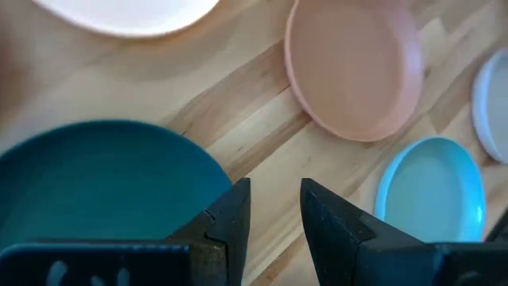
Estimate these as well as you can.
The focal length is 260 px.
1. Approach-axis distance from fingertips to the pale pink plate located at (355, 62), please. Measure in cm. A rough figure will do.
22cm.
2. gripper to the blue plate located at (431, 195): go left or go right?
Right.
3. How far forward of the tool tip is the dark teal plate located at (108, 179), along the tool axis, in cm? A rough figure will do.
8cm.
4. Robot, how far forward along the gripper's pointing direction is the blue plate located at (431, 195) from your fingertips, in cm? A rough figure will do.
20cm.
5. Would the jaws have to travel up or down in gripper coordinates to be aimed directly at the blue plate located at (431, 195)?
Down.
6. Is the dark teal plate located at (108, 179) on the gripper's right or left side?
Left.
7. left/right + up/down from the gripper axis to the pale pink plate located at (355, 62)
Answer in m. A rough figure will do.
0.10m right / 0.04m up.
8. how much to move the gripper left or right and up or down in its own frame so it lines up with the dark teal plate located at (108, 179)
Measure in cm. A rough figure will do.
13cm left / 4cm down.
